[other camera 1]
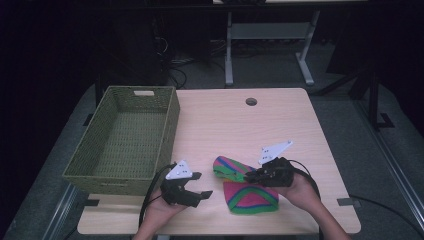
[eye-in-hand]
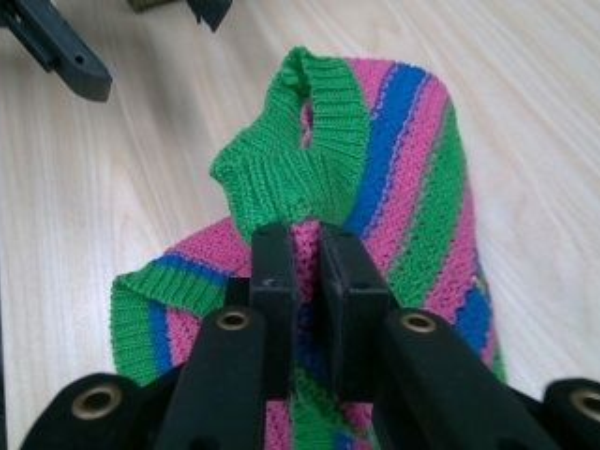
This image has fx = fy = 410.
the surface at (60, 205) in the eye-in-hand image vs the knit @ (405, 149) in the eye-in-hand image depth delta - 39 mm.
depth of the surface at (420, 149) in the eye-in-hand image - 168 mm.
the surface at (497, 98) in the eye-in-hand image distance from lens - 233 mm.
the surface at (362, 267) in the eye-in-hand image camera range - 82 mm.
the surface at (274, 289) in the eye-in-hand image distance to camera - 74 mm.
